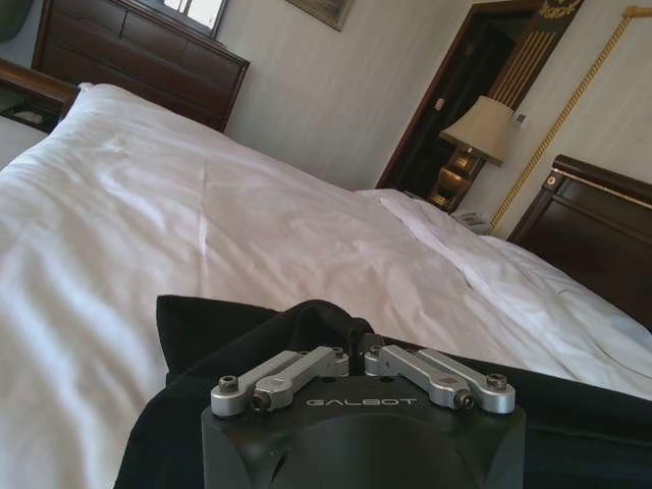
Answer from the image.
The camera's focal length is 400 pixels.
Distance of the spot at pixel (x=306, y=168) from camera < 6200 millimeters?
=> yep
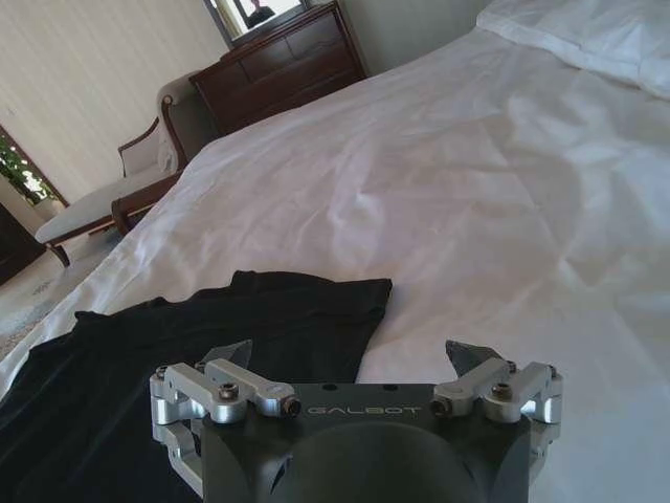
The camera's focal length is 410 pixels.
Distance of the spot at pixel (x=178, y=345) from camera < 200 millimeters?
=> nope
